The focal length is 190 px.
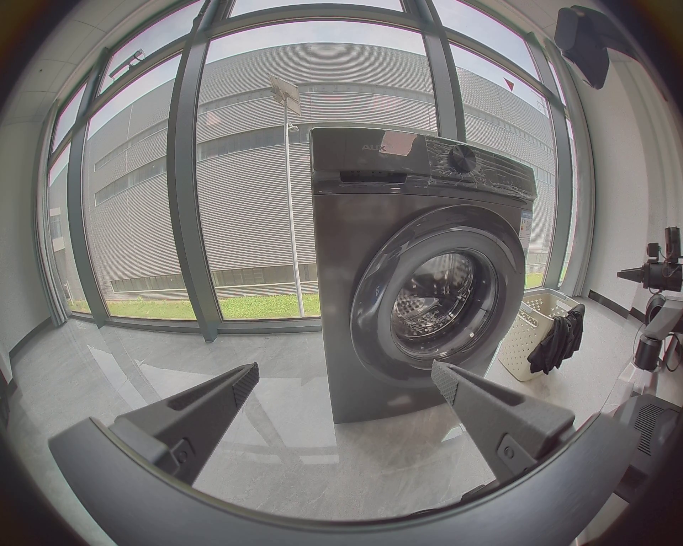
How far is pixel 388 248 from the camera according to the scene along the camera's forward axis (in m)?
0.309

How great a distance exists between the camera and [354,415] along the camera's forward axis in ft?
1.690

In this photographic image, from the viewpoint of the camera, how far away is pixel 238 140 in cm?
77.3

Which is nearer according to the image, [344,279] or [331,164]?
[331,164]

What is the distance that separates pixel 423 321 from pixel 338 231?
1.235ft

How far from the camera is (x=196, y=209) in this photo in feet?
2.785

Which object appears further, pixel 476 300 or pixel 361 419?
pixel 361 419

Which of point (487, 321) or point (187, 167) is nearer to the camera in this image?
point (487, 321)

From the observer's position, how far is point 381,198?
1.021 ft

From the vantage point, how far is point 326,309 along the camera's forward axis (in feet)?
1.226

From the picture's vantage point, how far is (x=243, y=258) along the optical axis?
0.986m

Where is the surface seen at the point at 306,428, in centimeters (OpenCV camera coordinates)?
(-12.0, 54.9, 52.1)

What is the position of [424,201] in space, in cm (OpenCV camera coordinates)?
(15.8, -13.5, 31.7)

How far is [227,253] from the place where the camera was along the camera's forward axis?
96.6cm

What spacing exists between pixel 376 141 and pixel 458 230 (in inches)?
8.85

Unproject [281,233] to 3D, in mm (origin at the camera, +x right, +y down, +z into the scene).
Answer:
(-322, -213, 963)

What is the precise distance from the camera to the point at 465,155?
28.5cm

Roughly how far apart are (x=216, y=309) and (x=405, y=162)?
1.261 m

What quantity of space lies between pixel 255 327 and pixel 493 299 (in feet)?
3.855

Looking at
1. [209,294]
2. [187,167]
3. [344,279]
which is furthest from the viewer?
[209,294]

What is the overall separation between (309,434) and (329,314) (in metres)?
0.491

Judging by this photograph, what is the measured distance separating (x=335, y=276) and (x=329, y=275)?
1.2 cm

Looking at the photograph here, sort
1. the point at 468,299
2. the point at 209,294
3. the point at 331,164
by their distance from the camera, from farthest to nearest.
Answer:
the point at 209,294
the point at 468,299
the point at 331,164
